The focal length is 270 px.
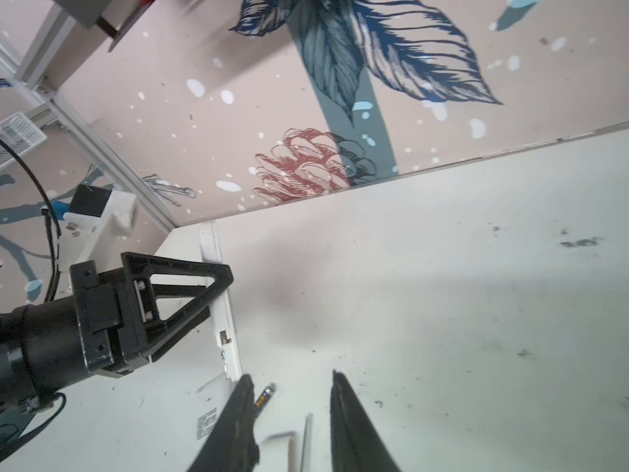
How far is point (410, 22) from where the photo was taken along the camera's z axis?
333 mm

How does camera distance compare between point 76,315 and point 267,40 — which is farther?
point 267,40

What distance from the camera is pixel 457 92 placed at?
371 mm

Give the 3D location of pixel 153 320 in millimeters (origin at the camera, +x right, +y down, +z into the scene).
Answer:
(-111, 54, 177)

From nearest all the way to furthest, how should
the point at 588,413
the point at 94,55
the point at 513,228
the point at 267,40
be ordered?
the point at 588,413 < the point at 513,228 < the point at 267,40 < the point at 94,55

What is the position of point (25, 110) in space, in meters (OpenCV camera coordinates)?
(-0.609, -0.248, 0.513)

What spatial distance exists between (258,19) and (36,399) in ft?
1.462

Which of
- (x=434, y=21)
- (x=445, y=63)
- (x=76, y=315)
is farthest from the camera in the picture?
(x=445, y=63)

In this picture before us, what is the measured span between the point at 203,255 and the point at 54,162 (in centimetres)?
60.7

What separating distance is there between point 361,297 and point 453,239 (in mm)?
120

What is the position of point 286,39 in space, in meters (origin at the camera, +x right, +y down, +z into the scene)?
(-0.041, -0.262, 0.378)

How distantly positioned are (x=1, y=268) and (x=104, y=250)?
20.08 inches

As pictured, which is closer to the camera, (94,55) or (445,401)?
(445,401)

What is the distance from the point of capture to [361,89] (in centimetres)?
39.9

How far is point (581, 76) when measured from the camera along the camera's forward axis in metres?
0.328

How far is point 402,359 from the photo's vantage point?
0.853 ft

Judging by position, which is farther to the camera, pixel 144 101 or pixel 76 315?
pixel 144 101

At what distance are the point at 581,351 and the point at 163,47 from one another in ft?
2.027

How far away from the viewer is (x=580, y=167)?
31.0 centimetres

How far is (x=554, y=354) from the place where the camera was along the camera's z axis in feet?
0.717

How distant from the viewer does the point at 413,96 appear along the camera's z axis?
1.273 feet

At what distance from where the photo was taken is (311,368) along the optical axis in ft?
0.954

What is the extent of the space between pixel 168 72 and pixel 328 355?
0.504m
